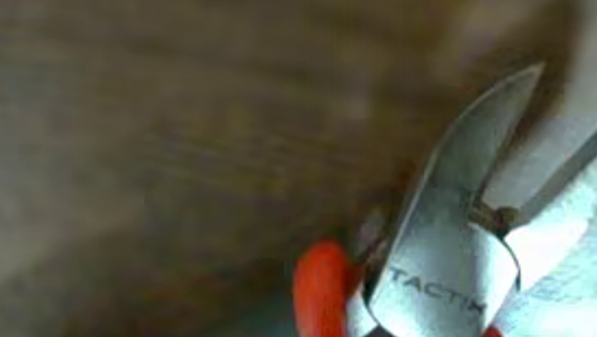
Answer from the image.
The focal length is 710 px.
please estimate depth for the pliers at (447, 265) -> 7.3 cm.
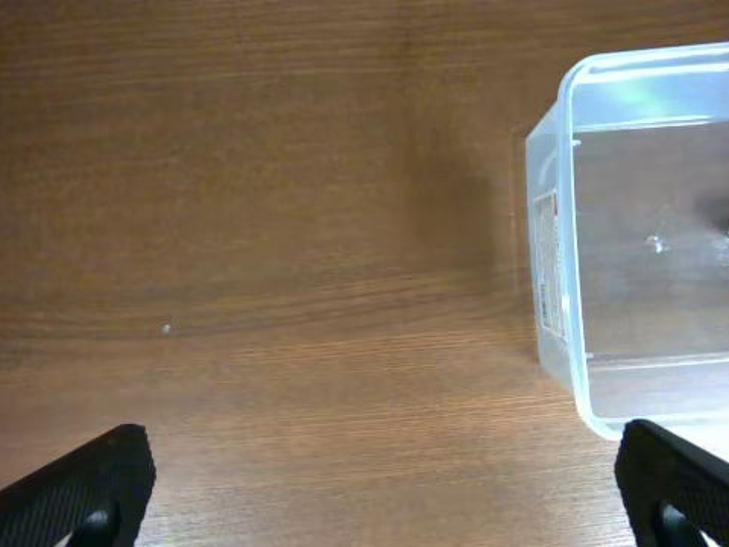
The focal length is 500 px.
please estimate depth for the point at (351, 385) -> 33.3 cm.
